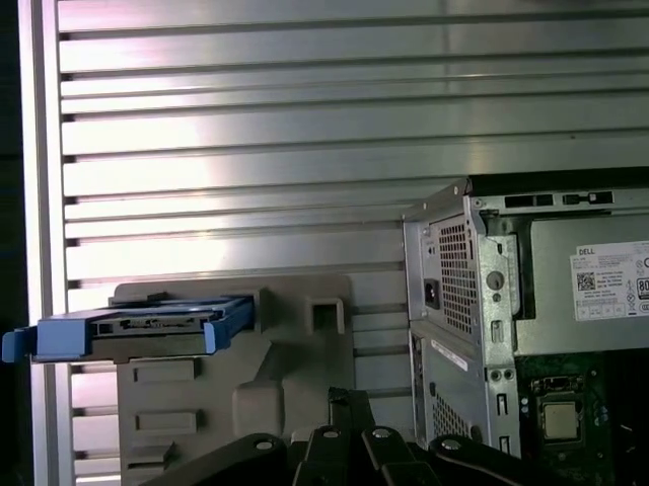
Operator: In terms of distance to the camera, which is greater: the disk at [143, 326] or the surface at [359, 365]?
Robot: the surface at [359, 365]
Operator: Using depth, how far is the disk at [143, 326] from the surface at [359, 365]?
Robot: 21.5 cm
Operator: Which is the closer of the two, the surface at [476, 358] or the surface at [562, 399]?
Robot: the surface at [476, 358]
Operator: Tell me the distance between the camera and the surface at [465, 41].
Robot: 39.2 cm
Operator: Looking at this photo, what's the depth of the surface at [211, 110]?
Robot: 38.4 cm
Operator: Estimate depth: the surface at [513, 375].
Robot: 20.7 cm
